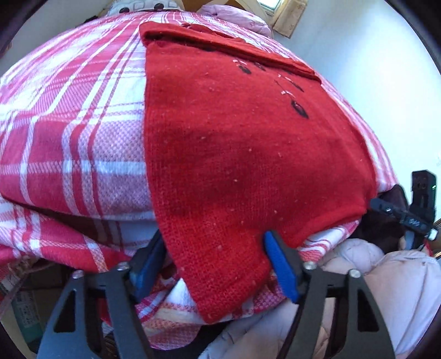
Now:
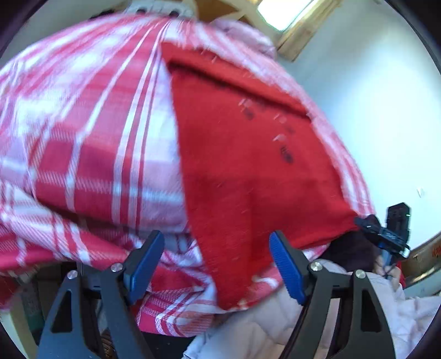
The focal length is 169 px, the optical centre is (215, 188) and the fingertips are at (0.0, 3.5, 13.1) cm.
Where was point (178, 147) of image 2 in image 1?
[145, 101]
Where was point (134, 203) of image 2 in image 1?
[88, 182]
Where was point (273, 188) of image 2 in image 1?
[286, 146]
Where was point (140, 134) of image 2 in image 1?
[102, 100]
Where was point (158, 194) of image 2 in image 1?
[115, 164]
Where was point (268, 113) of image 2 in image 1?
[269, 71]
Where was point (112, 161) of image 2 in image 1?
[62, 135]
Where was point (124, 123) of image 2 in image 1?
[87, 94]
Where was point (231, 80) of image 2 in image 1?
[221, 43]
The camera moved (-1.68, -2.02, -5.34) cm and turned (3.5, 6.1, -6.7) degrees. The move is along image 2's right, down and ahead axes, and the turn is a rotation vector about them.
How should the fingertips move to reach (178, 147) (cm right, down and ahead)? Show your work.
In image 1: (145, 101)
Lens distortion: too large to triangulate
Estimated depth ≈ 14.5 cm
Right of the camera ≈ -3.3 cm
Down from the camera ≈ -3.7 cm
Offset = (right, down, depth) - fingertips = (-3.3, -3.7, 14.5) - (0.0, 3.5, 13.1) = (-3.3, -7.2, 1.4) cm
Between the fingers? no
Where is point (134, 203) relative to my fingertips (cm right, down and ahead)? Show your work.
In image 1: (88, 182)
Lens distortion: too large to triangulate
Estimated depth ≈ 12.5 cm
Right of the camera ≈ -6.6 cm
Down from the camera ≈ 1.2 cm
Offset = (right, down, depth) - fingertips = (-6.6, 1.2, 12.5) - (0.0, 3.5, 13.1) = (-6.6, -2.3, -0.6) cm
Between the fingers? no
